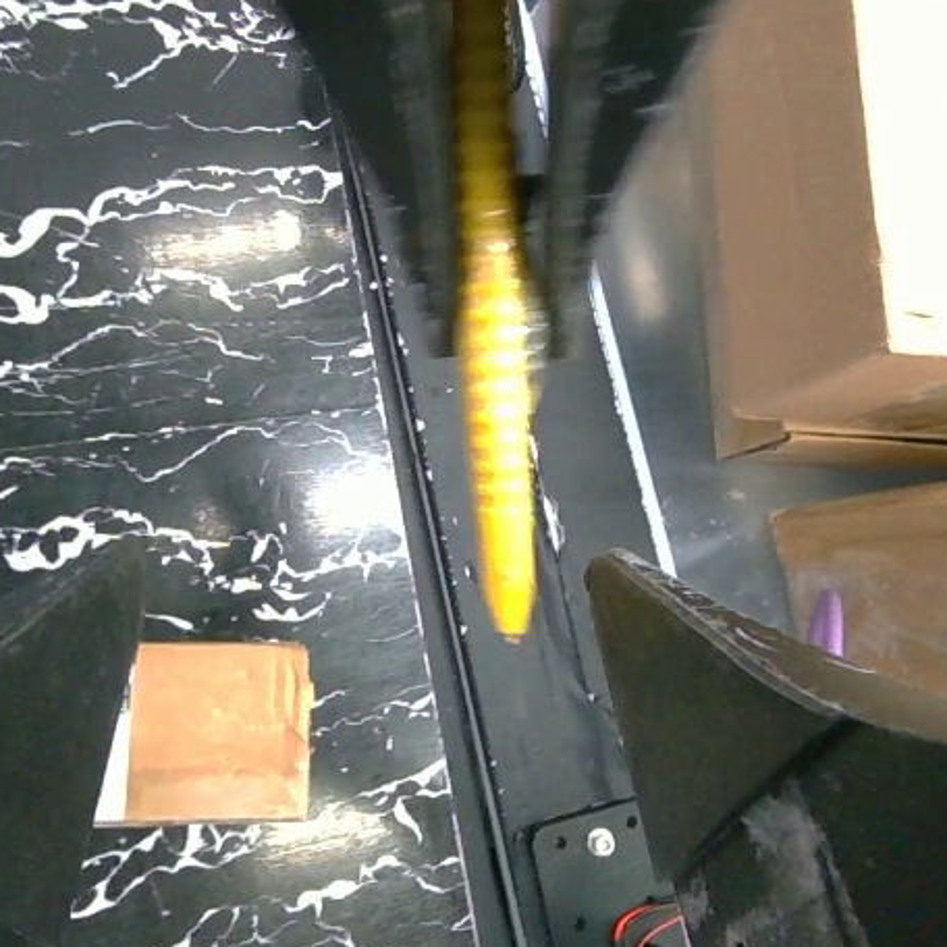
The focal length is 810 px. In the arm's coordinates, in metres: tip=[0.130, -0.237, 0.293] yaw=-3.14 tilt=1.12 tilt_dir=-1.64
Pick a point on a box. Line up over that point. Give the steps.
Box: pixel (208, 748)
Where the gripper would land: (291, 635)
Offset right in the image ≈ -0.036 m
Offset up in the image ≈ -0.049 m
Image right, in the arm's axes = (cos(yaw), sin(yaw)) = (cos(-3.14), sin(-3.14)) = (-1.000, -0.002)
Image up, in the arm's axes = (-sin(yaw), cos(yaw)) = (0.002, -1.000)
Move = offset right × image right + offset up × image up = -0.036 × (-1.000, -0.002) + (-0.049) × (0.002, -1.000) = (0.036, 0.049) m
Target = tip + move = (0.130, -0.237) + (0.036, 0.049) = (0.166, -0.188) m
Length of the move = √(0.036² + 0.049²) = 0.061 m
Lined up before moving (within 0.02 m)? 0.061 ≥ 0.02, so no
